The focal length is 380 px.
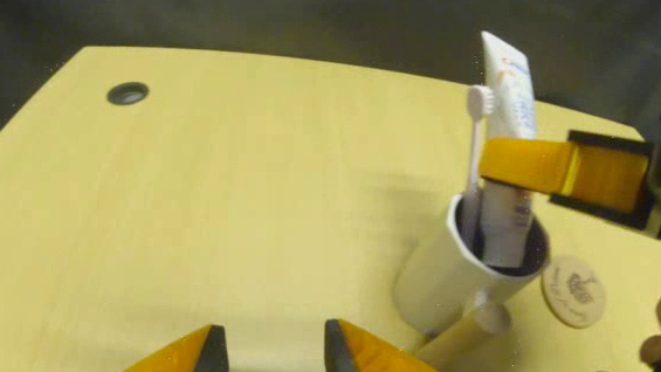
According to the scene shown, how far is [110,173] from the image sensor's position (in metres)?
0.338

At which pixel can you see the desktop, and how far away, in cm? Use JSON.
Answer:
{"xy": [172, 209], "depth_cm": 32.3}

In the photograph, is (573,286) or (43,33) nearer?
(573,286)

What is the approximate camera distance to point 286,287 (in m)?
0.290

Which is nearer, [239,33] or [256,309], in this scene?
[256,309]

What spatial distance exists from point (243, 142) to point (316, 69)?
0.252 m

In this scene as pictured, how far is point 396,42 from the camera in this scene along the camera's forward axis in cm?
60.1

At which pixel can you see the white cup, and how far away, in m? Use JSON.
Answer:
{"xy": [447, 280], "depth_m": 0.245}

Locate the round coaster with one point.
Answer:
(573, 293)

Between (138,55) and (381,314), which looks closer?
(381,314)

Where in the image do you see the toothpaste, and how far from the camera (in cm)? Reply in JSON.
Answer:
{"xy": [509, 128], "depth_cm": 23.1}

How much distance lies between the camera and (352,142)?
1.505 ft

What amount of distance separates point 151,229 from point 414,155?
323 mm

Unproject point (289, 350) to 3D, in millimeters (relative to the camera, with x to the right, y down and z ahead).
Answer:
(-25, 137, 250)

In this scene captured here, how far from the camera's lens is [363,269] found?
12.61 inches

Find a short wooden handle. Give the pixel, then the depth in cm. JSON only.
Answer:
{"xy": [470, 330], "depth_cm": 19.4}

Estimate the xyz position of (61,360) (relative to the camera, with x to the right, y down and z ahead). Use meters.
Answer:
(-0.190, 0.153, 0.195)

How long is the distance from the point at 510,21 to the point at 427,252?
55.0 cm

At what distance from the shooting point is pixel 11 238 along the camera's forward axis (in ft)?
0.825

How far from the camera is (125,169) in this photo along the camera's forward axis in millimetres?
348

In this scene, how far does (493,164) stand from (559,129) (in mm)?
535

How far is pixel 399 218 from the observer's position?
1.236ft
